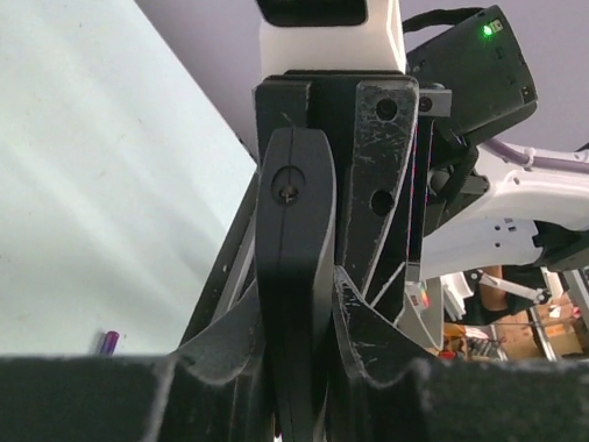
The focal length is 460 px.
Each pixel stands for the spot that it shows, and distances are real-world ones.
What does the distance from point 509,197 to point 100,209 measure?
0.363m

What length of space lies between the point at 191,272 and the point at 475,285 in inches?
49.98

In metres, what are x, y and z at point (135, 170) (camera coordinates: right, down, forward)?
(-0.171, -0.055, 0.494)

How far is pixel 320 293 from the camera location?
0.087m

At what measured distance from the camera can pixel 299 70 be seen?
7.53 inches

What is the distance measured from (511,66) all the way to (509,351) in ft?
13.868

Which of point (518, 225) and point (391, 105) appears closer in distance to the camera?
point (391, 105)

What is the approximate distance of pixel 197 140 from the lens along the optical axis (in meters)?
0.616

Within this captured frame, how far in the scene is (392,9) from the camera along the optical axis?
0.175 m

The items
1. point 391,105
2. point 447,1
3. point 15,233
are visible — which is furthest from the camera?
point 447,1

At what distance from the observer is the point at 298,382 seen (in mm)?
98

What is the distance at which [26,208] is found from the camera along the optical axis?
0.370 m

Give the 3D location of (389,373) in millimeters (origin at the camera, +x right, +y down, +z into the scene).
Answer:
(14, 23, 69)

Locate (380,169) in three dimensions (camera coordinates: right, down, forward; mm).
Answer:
(32, -19, 168)

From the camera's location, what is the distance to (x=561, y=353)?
362.1 centimetres

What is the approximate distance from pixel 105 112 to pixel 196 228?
0.163 metres

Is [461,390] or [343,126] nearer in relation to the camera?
[461,390]

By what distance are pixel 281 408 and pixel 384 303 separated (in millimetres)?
108

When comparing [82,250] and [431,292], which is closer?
[82,250]

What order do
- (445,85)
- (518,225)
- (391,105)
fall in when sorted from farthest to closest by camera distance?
1. (518,225)
2. (445,85)
3. (391,105)

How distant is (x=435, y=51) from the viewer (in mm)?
239

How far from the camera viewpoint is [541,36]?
1.982 ft
